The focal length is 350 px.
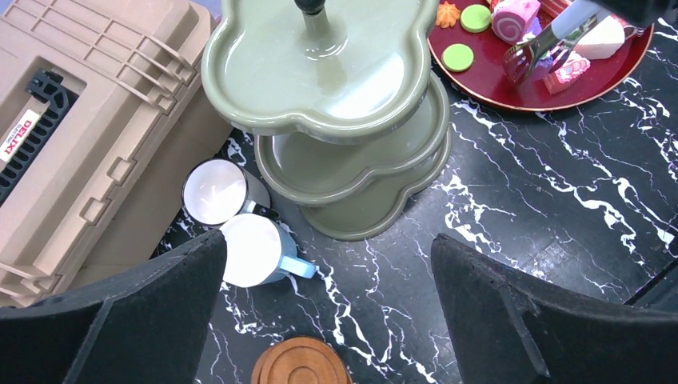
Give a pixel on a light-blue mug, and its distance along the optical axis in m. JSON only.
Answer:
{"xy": [252, 250], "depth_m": 0.388}

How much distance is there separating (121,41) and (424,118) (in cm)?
32.0

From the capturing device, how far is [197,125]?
454 millimetres

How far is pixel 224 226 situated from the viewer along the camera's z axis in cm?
39.7

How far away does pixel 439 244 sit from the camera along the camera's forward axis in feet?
0.456

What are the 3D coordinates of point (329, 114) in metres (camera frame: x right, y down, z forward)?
(-0.002, -0.061, 0.260)

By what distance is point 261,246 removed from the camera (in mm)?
387

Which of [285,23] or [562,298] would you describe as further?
[285,23]

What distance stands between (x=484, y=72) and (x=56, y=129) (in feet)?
1.758

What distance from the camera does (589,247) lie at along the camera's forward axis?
435 millimetres

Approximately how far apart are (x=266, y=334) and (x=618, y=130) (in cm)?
55.3

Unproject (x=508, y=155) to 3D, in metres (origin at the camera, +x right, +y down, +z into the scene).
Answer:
(0.243, -0.055, 0.477)

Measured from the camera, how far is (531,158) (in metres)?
0.471

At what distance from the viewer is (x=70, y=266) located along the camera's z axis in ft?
1.170

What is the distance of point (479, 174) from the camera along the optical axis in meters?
0.478

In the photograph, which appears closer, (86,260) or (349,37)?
(349,37)

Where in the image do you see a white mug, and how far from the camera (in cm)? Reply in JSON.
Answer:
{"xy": [212, 192], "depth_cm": 43.0}

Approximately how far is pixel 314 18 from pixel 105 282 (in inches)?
9.04

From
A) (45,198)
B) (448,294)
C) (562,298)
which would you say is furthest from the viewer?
(45,198)
